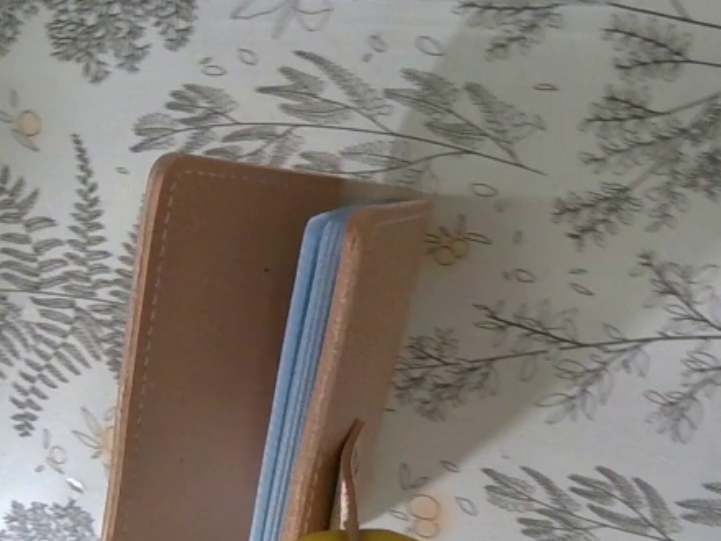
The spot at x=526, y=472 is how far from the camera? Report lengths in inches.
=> 6.6 inches
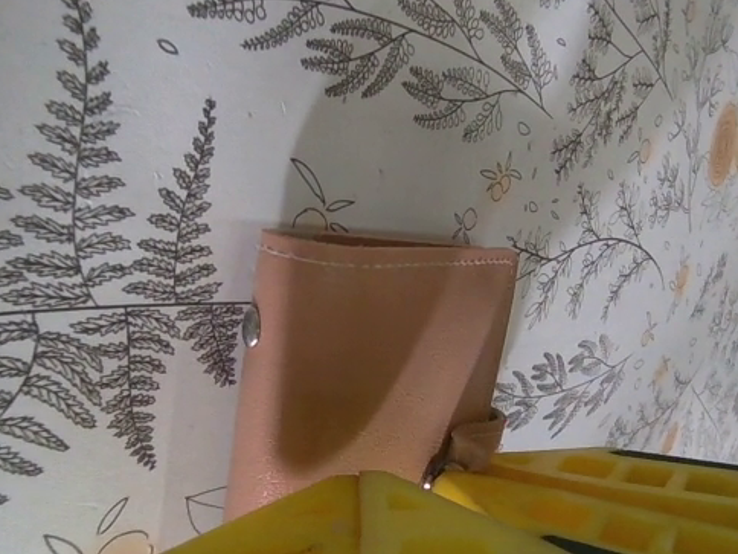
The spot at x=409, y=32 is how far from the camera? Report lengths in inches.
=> 4.8 inches
